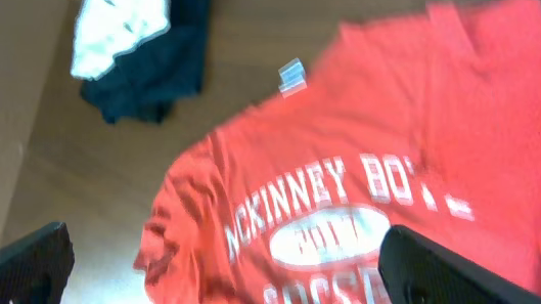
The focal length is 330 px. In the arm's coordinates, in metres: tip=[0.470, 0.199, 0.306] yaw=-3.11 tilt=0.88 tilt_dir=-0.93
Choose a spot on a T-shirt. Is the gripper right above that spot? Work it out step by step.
T-shirt: pixel (409, 143)
Where the gripper would land: (396, 216)
Offset right in the picture: about 0.020 m
Offset up in the picture: about 0.075 m
Picture right, in the arm's axes = (cos(yaw), sin(yaw)) = (cos(-3.11), sin(-3.11)) = (-1.000, -0.032)
Picture up, in the arm's axes = (-sin(yaw), cos(yaw)) = (0.032, -1.000)
Move = offset right * picture right + offset up * picture up = 0.020 * (-1.000, -0.032) + 0.075 * (0.032, -1.000) = (-0.018, -0.076) m
Goal = tip + move = (0.470, 0.199) + (-0.018, -0.076) = (0.452, 0.123) m
Length of the move = sqrt((-0.018)^2 + (-0.076)^2) = 0.078 m
Lined up (within 0.02 m)? 0.078 >= 0.02, so no
